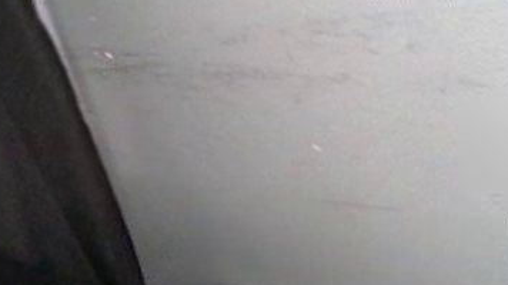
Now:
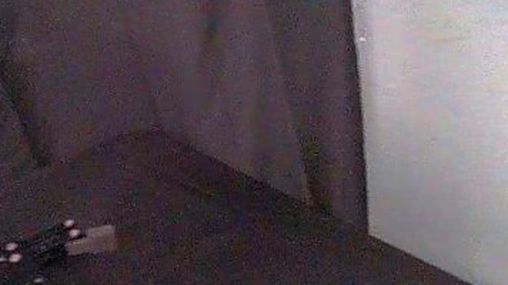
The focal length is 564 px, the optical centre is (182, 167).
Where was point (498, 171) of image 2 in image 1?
[212, 204]
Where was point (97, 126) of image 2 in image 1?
out of view
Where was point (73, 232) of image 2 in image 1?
out of view
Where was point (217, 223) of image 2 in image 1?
out of view
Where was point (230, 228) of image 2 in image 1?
out of view
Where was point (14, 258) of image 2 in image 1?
out of view
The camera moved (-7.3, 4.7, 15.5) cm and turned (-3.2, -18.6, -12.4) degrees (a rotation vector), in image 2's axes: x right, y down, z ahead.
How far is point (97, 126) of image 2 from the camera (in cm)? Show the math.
In image 1: out of view, so can't triangulate
Depth by eye ≈ 83.9 cm
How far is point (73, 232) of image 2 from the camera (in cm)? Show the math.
In image 1: out of view, so can't triangulate
Depth by eye ≈ 39.1 cm
